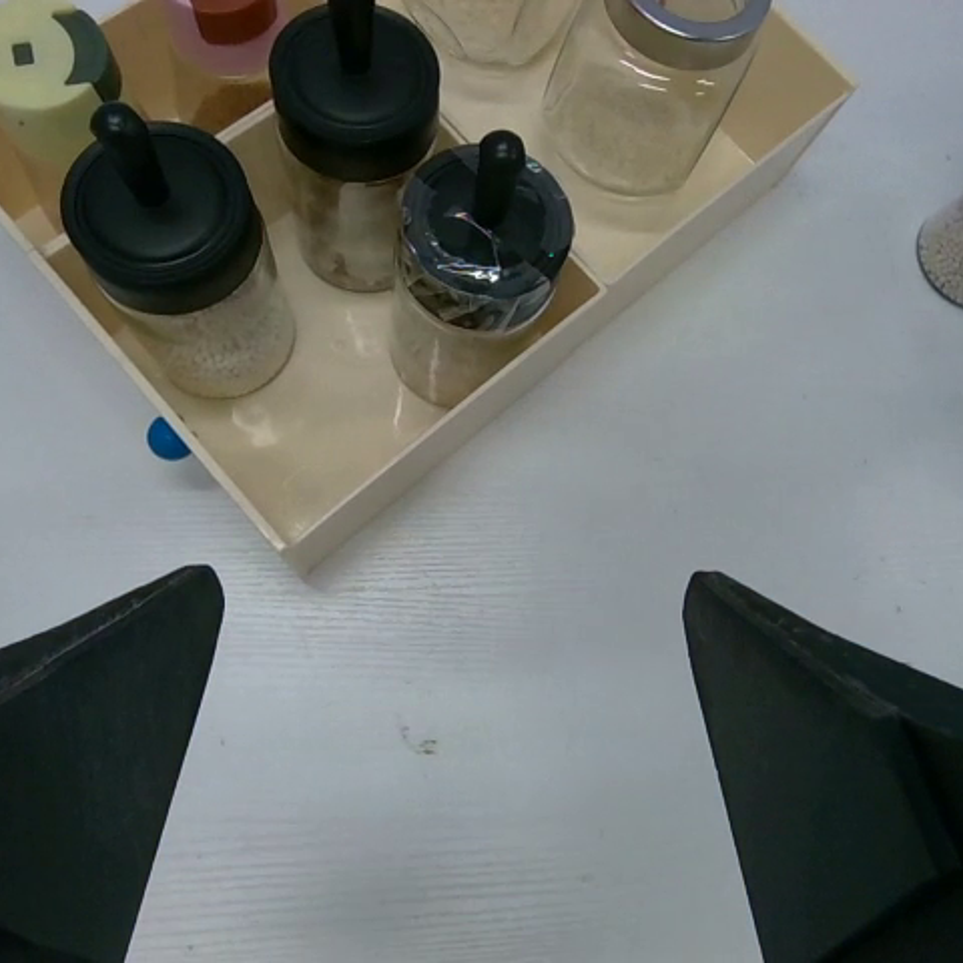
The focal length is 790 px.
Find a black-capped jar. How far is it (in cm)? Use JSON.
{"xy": [354, 69], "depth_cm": 27.0}
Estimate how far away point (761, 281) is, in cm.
40.7
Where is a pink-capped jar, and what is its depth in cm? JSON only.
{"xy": [223, 39], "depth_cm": 29.0}
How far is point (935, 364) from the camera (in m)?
0.408
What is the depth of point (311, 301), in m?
0.370
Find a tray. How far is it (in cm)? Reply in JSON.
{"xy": [313, 452], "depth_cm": 35.3}
